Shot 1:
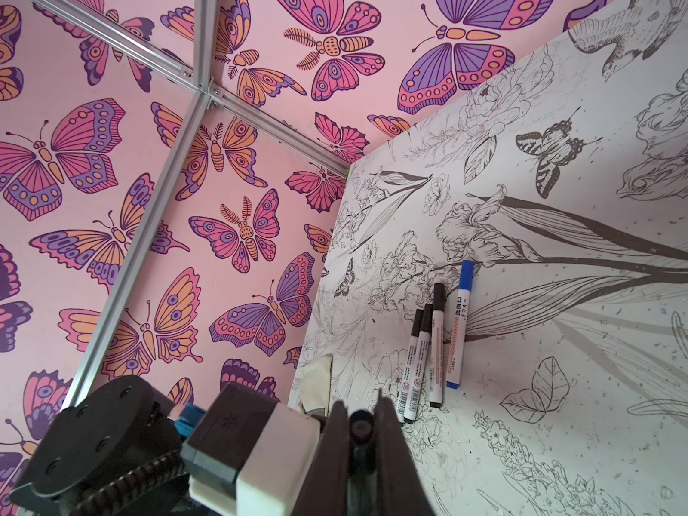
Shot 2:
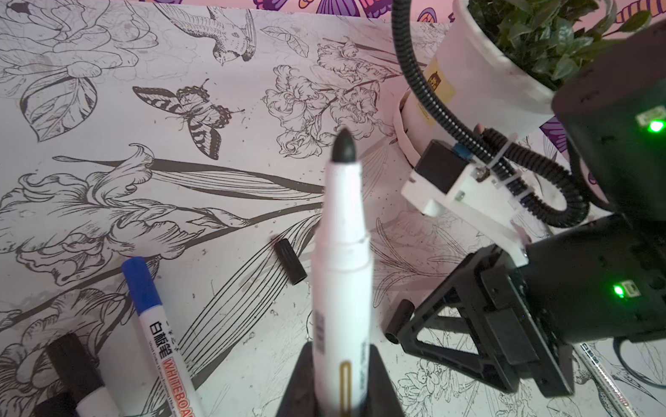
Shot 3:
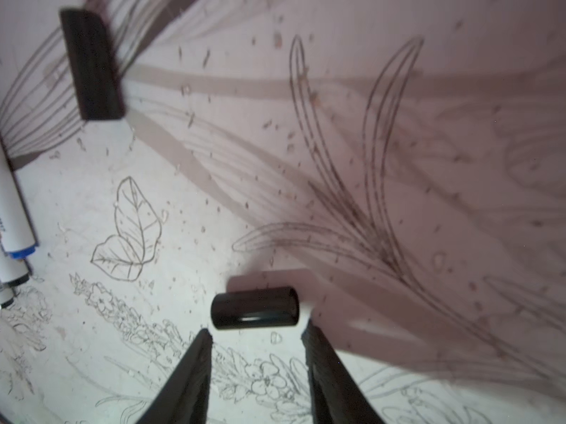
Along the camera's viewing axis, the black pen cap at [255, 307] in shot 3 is 0.09 m out.
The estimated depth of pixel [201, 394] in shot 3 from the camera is 0.08 m.
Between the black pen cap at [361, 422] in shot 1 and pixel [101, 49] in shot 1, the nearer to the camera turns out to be the black pen cap at [361, 422] in shot 1.
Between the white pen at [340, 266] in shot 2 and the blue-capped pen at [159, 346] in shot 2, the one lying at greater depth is the blue-capped pen.
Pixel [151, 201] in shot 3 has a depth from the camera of 0.10 m.
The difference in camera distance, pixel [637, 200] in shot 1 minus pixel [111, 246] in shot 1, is -0.39 m.
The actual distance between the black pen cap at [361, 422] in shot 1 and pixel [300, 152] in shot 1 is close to 0.78 m.
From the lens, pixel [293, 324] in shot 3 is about 0.09 m away.
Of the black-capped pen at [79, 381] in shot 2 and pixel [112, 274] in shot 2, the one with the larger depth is pixel [112, 274] in shot 2.
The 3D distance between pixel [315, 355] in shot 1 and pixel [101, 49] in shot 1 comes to 0.73 m.
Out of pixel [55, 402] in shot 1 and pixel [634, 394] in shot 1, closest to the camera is pixel [634, 394] in shot 1.
